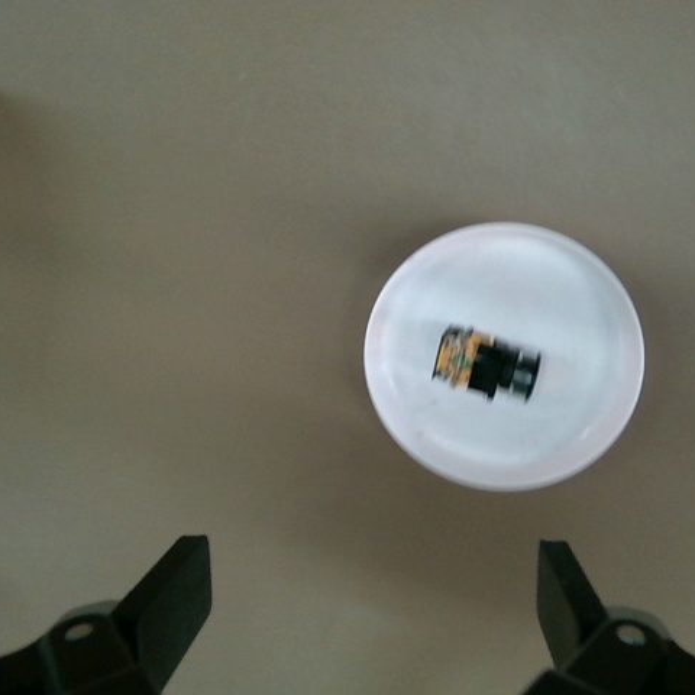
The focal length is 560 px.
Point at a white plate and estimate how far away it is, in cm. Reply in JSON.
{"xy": [514, 281], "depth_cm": 36.8}
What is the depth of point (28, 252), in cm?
43.9
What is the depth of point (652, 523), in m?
0.404
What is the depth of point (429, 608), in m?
0.463
